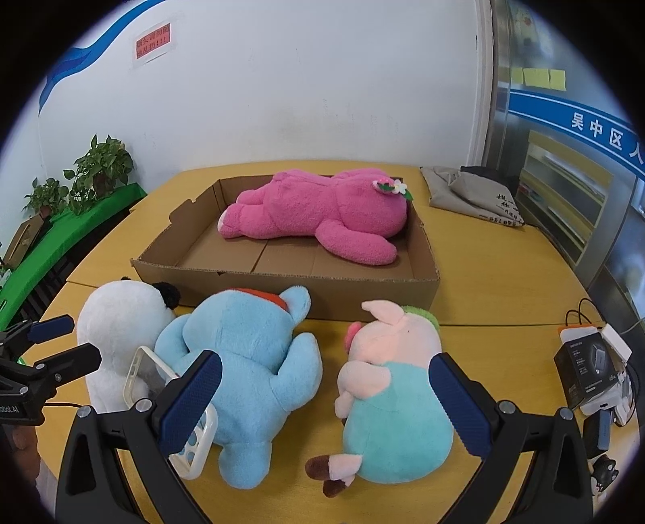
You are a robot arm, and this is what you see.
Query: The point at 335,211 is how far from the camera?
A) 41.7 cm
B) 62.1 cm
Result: A) 41.7 cm
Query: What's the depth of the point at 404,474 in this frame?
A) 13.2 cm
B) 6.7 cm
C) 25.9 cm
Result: A) 13.2 cm
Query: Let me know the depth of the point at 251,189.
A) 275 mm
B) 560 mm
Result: B) 560 mm
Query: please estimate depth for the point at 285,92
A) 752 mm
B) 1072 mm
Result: A) 752 mm
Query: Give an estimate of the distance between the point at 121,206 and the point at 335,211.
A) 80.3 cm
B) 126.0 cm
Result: B) 126.0 cm
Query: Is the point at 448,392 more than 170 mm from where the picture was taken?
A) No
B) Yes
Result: A) No
